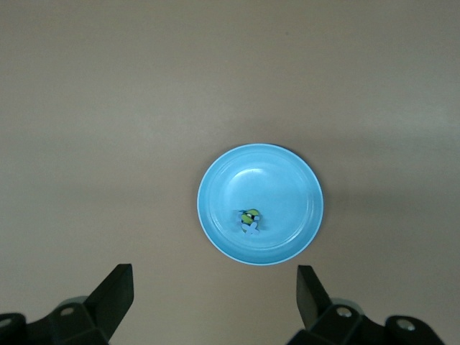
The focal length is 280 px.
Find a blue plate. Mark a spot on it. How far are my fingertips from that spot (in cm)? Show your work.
Where the fingertips would meet: at (214, 280), depth: about 16.4 cm
Blue plate: at (264, 177), depth: about 46.2 cm
Ahead = object depth - fingertip depth = 46.2 - 16.4 = 29.8 cm
Right of the fingertips: about 6.3 cm
Down from the fingertips: about -5.8 cm
Total distance = sqrt(ahead^2 + right^2 + down^2) = sqrt(29.8^2 + 6.3^2 + (-5.8)^2) = 31.0 cm
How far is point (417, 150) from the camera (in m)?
0.429
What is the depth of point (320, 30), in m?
0.423
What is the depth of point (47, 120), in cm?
50.0
